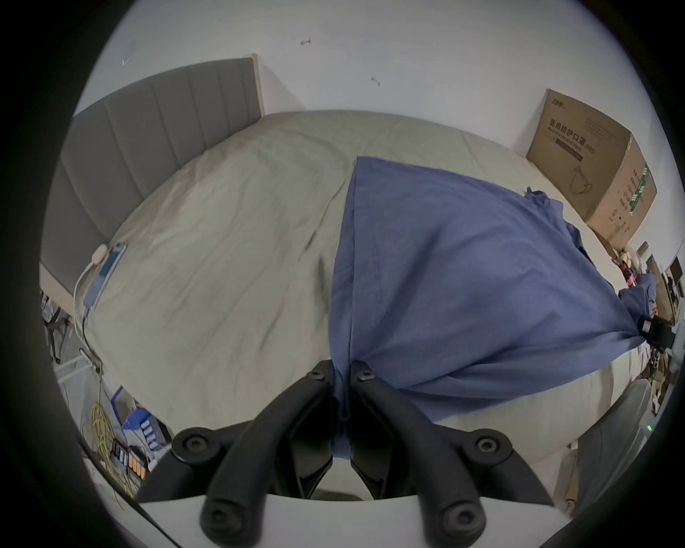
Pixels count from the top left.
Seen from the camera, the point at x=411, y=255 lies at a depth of 19 centimetres.
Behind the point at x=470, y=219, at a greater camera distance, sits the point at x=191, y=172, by 18 centimetres.
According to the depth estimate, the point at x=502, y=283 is 17 centimetres from the camera.
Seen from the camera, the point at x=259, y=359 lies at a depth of 16 centimetres.
